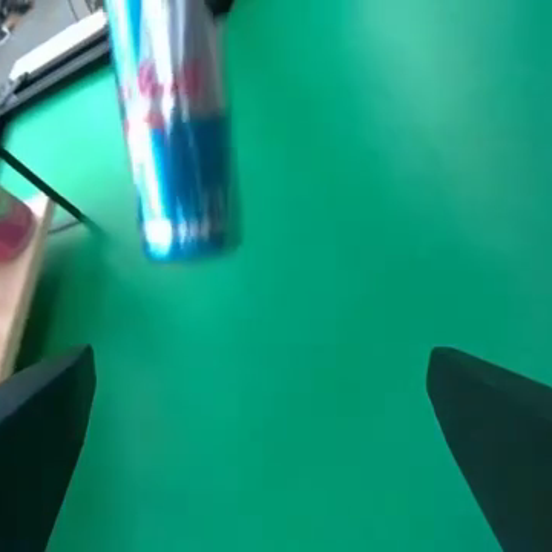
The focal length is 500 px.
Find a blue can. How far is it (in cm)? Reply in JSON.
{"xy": [163, 29], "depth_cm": 20.6}
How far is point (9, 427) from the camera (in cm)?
7.1
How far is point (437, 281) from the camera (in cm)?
29.3
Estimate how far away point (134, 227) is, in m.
0.468
